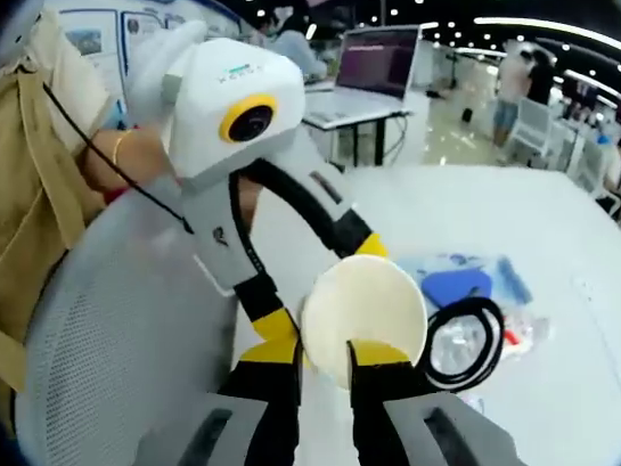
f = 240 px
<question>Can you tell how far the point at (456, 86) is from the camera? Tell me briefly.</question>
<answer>Roughly 3604 millimeters.</answer>
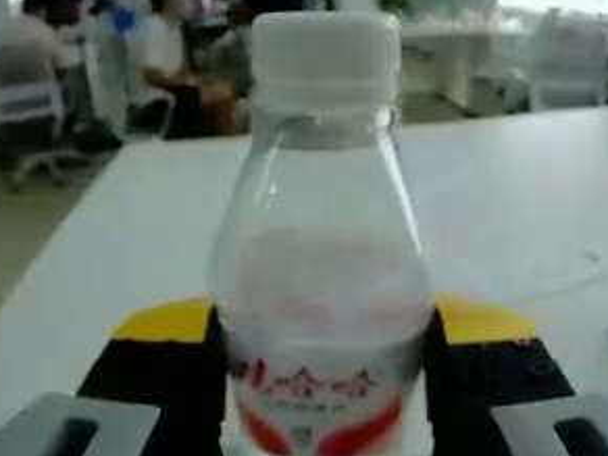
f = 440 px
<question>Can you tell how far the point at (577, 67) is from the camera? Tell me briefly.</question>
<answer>Roughly 2030 millimeters.</answer>
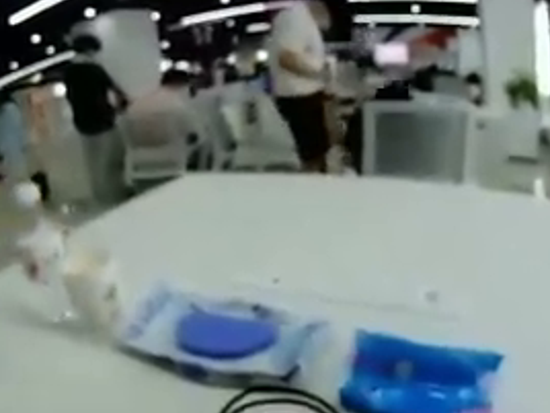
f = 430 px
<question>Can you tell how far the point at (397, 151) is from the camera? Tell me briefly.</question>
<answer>Roughly 2006 millimeters.</answer>
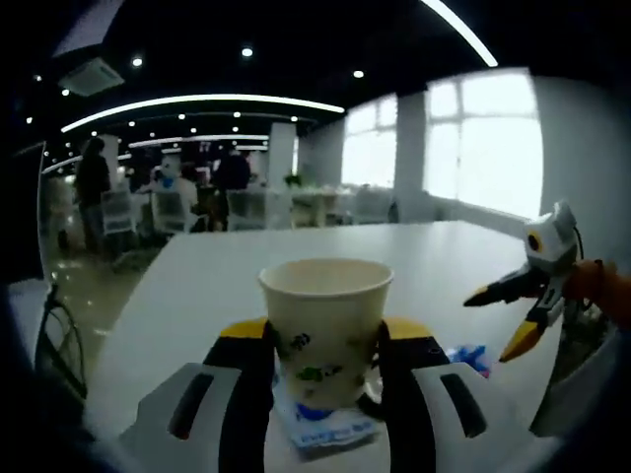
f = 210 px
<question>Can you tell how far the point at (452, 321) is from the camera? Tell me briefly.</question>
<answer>Roughly 376 millimeters.</answer>
